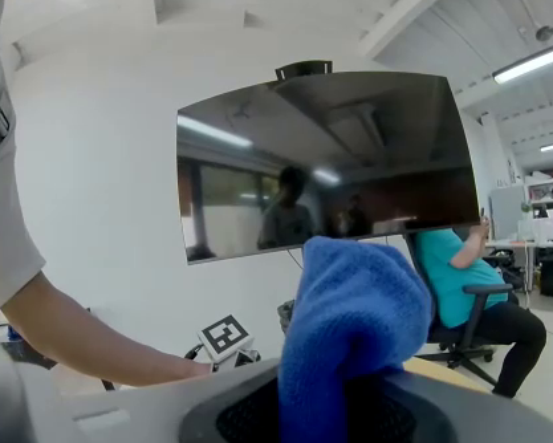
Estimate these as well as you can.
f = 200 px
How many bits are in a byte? Eight bits.
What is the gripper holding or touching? A blue cloth.
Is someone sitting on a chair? Yes, on an office chair.
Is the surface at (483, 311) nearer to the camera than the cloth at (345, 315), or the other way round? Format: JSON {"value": "cloth at (345, 315)"}
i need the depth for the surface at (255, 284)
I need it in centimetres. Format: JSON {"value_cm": 109.3}
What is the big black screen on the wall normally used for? It is used for showing videos, presentations or other images.
